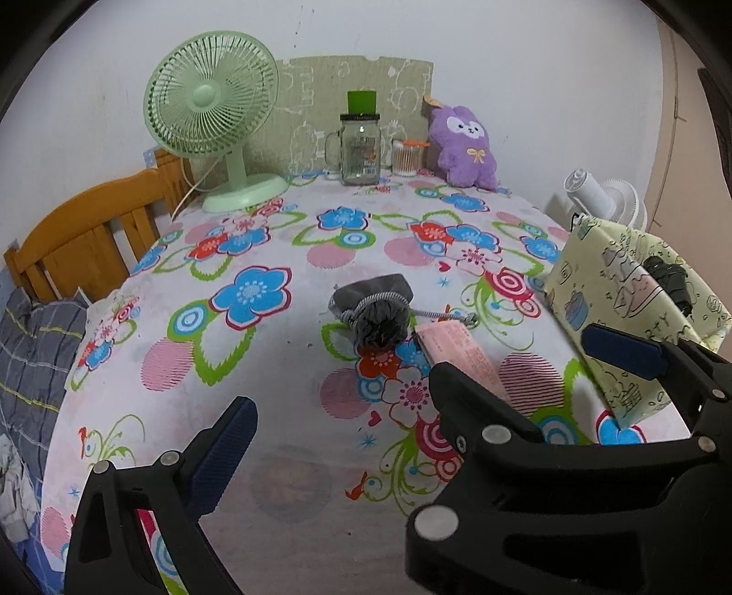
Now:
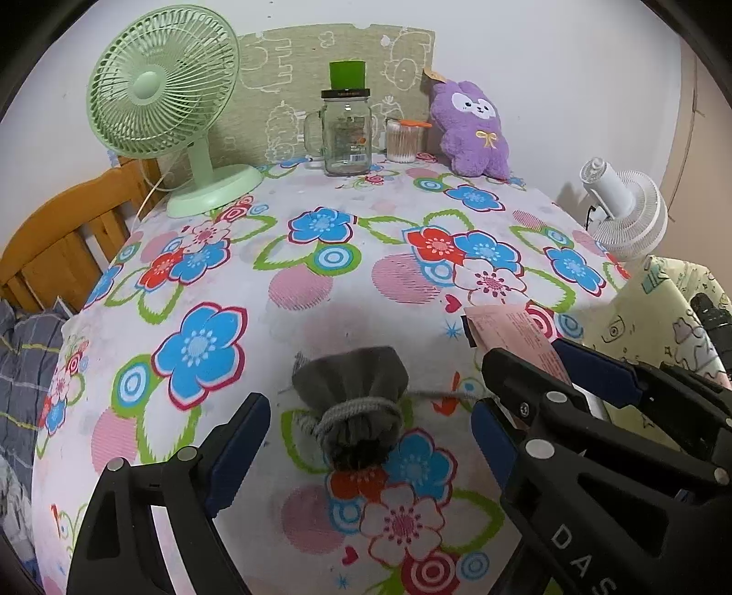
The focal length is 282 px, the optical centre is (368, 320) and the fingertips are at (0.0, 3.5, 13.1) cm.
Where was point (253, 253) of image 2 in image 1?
[290, 235]
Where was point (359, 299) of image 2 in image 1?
[376, 263]
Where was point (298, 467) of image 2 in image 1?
[334, 357]
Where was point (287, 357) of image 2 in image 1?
[324, 295]
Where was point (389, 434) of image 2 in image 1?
[402, 314]
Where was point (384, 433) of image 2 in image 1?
[399, 312]
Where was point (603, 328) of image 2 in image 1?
[557, 274]
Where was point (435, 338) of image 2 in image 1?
[431, 285]
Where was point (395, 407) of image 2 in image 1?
[405, 300]
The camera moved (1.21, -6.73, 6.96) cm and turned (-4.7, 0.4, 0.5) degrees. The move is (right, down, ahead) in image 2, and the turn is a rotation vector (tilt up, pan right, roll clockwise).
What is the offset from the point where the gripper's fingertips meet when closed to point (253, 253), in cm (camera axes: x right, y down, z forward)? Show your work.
Match in image 1: (290, 235)
Lens distortion: small
With the camera's turn undone = (290, 235) rotated by (4.7, -0.4, -0.5) degrees = (285, 210)
Shift in y = 210 - 253 = -43 px
Pixels from centre = 210 - 320 = -110 px
Depth = (focal length * move down - pixels from centre * move ahead) / shift = (282 * (-6.73) - (-110) * 6.96) / (-43) = (-1897.86 - (-765.6)) / (-43) = -1132.26 / (-43) = 26.3 cm
Right of the camera ~ -11.6 cm
Down from the camera ~ -6.8 cm
From the fingertips = (right, down, depth) - fingertips = (-11.6, -6.8, 26.3) - (0.0, 3.5, 13.1) = (-11.6, -10.3, 13.2) cm
Would the fingertips close on that exact spot? no
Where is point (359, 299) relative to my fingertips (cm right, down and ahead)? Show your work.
Match in image 1: (376, 263)
Lens distortion: small
With the camera's turn undone = (376, 263) rotated by (4.7, -0.4, -0.5) degrees = (374, 238)
Shift in y = 238 - 299 = -61 px
Pixels from centre = 238 - 320 = -82 px
Depth = (focal length * move down - pixels from centre * move ahead) / shift = (282 * (-6.73) - (-82) * 6.96) / (-61) = (-1897.86 - (-570.72)) / (-61) = -1327.14 / (-61) = 21.8 cm
Right of the camera = (x - centre x) * depth / focal length = (359 - 368) * 21.8 / 282 = -0.7 cm
Down from the camera = (y - centre y) * depth / focal length = (299 - 320) * 21.8 / 282 = -1.6 cm
From the fingertips = (right, down, depth) - fingertips = (-0.7, -1.6, 21.8) - (0.0, 3.5, 13.1) = (-0.7, -5.1, 8.7) cm
Would the fingertips close on that exact spot? no
